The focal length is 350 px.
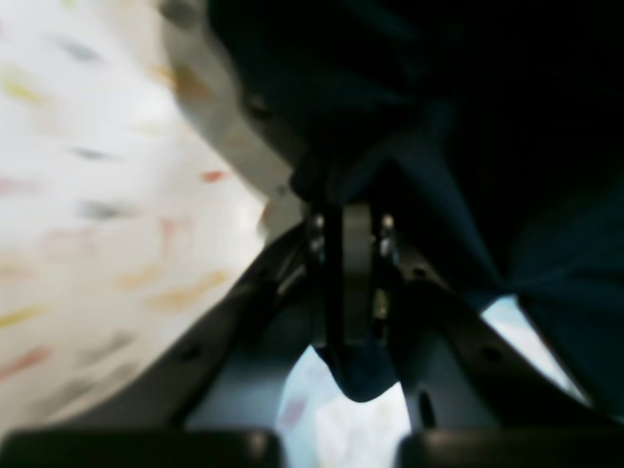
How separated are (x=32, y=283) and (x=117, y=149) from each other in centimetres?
5.1

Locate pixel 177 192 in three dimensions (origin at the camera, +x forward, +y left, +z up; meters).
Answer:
(0.135, 0.049, 0.015)

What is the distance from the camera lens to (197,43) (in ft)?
0.481

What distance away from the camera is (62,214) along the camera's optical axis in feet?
0.403

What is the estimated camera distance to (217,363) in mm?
62

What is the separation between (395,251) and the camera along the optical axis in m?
0.093

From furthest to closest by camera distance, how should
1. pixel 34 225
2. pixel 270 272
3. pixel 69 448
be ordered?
pixel 34 225, pixel 270 272, pixel 69 448

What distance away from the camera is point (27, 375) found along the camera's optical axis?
0.375 feet

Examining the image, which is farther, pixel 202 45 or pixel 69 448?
pixel 202 45

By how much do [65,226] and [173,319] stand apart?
0.046m

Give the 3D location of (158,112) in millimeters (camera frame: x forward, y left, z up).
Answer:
(137, 56, 45)

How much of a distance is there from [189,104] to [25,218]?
0.066m

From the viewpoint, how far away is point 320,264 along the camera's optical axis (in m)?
0.095

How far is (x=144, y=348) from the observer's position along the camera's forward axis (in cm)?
12.4

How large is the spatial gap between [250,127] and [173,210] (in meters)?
0.045

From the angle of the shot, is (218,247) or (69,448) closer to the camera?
(69,448)

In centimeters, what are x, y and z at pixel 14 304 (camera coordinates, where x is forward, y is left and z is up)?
(11.6, 9.0, -2.2)

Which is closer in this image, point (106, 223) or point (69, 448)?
point (69, 448)

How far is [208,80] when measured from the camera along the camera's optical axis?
14.6 centimetres

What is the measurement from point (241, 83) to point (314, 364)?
0.386 ft

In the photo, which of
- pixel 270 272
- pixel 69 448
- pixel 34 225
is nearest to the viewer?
pixel 69 448

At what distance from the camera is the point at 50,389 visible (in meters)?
0.115

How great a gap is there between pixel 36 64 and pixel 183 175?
2.26 inches
